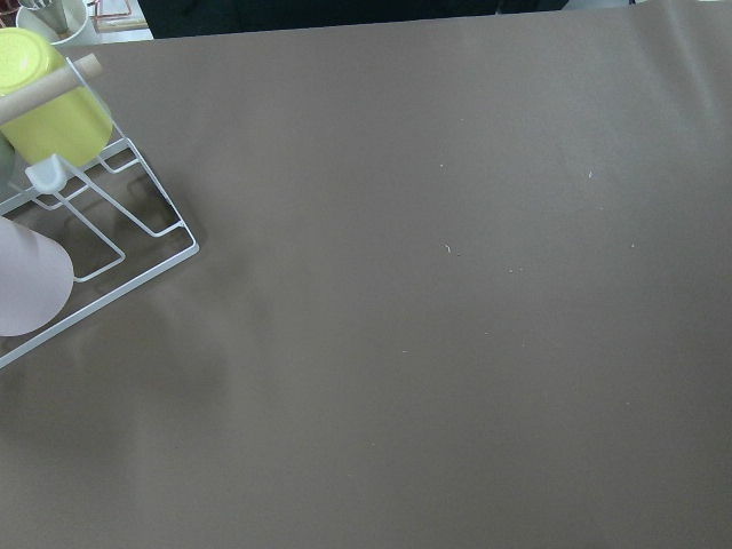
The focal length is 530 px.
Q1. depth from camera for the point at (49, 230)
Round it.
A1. about 0.47 m

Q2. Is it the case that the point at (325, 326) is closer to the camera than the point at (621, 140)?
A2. yes

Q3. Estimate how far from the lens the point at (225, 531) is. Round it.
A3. about 0.40 m

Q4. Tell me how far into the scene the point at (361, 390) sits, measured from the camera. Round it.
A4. about 0.44 m

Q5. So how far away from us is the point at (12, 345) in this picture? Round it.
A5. about 0.44 m

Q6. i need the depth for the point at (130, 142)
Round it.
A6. about 0.50 m

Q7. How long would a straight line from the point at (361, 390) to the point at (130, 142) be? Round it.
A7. about 0.31 m

